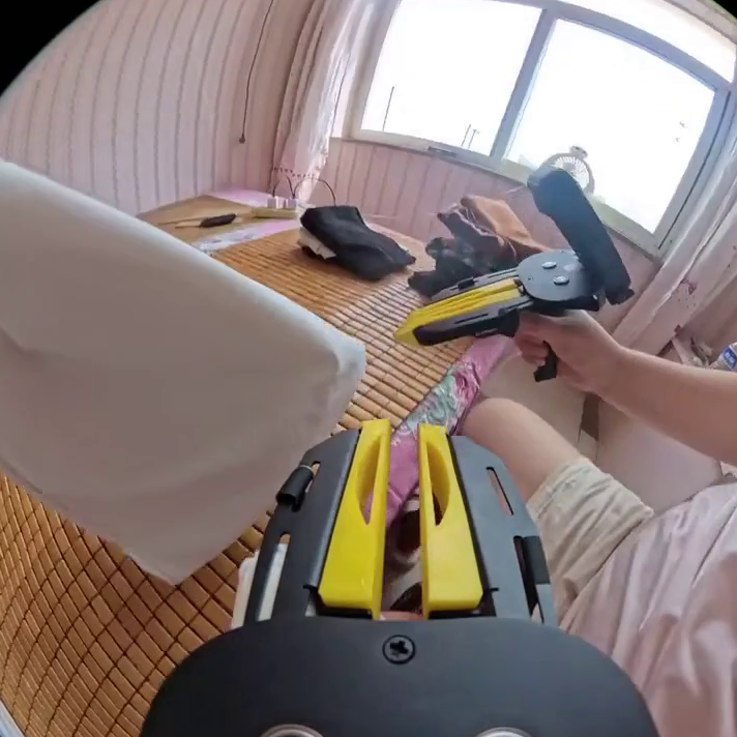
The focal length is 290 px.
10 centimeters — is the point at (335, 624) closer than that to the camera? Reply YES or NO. YES.
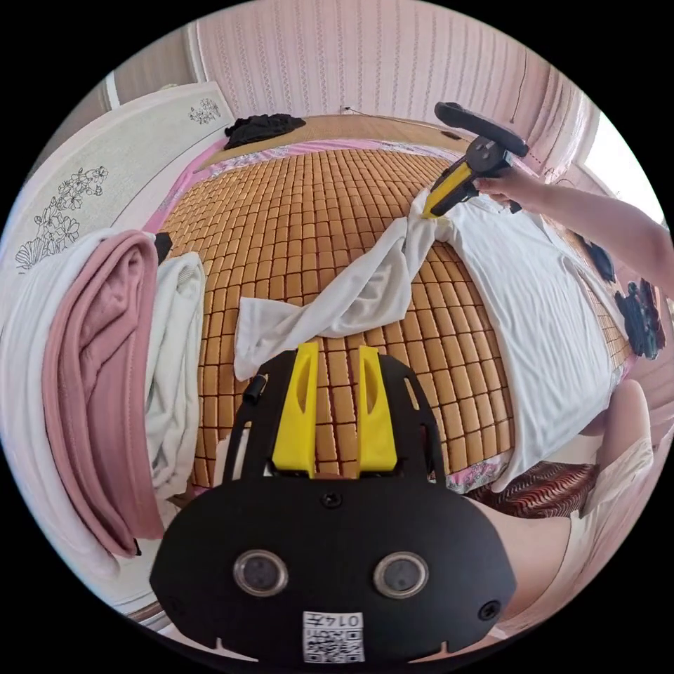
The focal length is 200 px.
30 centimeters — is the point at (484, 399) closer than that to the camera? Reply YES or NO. YES.
